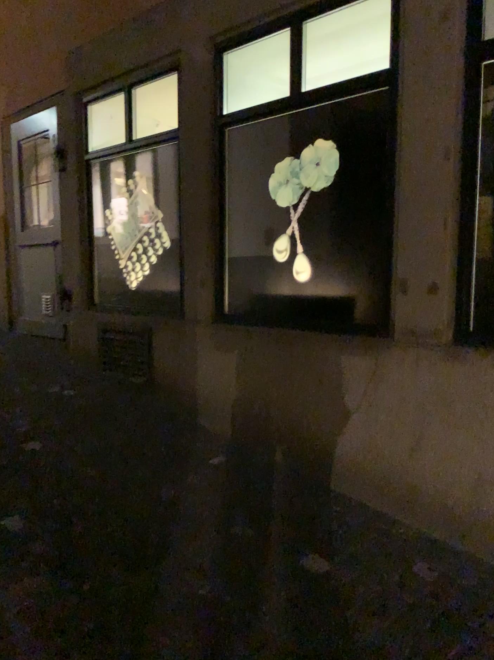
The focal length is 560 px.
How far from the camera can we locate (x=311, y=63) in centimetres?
282

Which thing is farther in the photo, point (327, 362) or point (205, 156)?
point (205, 156)

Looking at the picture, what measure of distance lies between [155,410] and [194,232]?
1196 mm

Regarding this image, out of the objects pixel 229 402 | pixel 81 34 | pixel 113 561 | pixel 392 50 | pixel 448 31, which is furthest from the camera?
pixel 81 34

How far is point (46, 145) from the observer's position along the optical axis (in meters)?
4.64

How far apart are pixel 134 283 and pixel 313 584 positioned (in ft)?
8.48

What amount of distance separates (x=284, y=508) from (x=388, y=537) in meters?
0.47

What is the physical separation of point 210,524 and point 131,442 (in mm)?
940

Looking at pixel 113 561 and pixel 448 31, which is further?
pixel 448 31

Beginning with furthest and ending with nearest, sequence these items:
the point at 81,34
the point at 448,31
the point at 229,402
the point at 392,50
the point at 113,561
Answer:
the point at 81,34, the point at 229,402, the point at 392,50, the point at 448,31, the point at 113,561

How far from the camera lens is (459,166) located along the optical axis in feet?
7.60

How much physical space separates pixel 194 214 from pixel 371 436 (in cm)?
172

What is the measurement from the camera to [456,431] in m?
2.35

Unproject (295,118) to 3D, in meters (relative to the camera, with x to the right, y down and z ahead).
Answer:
(0.26, -1.15, 3.06)

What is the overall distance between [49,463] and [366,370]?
1675mm

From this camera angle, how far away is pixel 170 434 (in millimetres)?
3363

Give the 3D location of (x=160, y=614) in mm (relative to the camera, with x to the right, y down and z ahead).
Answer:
(-288, 945, 1872)

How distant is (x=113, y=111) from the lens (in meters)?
4.04

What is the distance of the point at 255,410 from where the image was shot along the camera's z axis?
3146mm

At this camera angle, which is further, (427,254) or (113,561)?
(427,254)

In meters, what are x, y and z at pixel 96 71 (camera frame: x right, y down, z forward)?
(-1.10, -1.90, 4.10)

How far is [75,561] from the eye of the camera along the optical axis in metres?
2.13

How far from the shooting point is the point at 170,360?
3636 millimetres
